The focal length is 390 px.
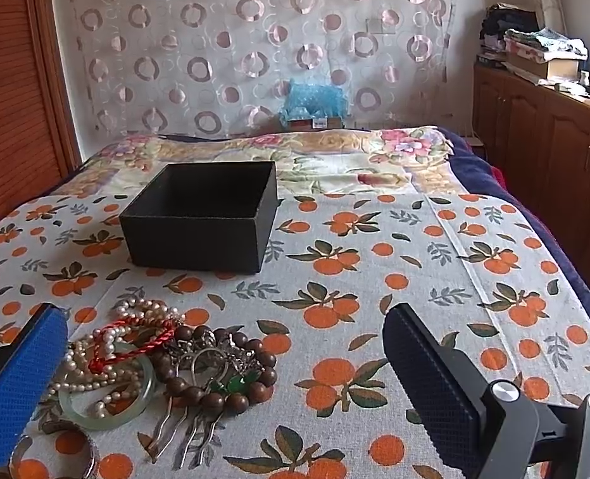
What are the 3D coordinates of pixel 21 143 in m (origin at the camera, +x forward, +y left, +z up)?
(1.051, 0.913, 0.313)

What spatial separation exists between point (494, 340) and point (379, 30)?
2073 mm

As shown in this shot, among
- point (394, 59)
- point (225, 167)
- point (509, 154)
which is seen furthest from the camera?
point (394, 59)

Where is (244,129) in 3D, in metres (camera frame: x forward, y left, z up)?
(2.217, 0.288, 0.646)

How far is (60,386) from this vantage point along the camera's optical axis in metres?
0.218

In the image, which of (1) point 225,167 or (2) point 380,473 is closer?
(2) point 380,473

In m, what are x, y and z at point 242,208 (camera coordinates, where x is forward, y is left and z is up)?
(0.436, 0.059, 0.035)

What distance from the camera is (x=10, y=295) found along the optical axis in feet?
1.018

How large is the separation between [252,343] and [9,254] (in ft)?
1.088

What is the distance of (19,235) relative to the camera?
0.411m

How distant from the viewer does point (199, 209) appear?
0.443 metres

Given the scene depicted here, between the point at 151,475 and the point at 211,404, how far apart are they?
0.191 feet

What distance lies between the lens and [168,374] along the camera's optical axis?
23.5cm

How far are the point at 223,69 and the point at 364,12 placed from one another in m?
0.872

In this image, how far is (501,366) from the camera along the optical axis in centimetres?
24.3

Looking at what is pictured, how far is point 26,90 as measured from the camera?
1.041 metres

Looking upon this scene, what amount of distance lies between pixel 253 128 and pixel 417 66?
103.4 centimetres

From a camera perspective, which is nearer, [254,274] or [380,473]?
[380,473]

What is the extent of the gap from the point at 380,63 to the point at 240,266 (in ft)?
6.604

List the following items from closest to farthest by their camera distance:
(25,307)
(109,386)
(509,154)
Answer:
(109,386)
(25,307)
(509,154)

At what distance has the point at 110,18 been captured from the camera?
1824 mm

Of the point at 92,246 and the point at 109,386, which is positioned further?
the point at 92,246

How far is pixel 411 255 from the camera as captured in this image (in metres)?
0.361
